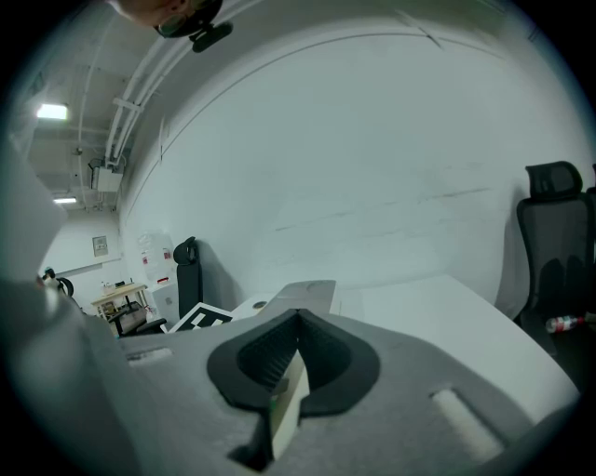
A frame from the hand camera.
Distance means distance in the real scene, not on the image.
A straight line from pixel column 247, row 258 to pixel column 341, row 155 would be 66.9 cm long.
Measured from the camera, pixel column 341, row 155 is 51.1 cm away.
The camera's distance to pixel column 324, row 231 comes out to 57.4 cm.
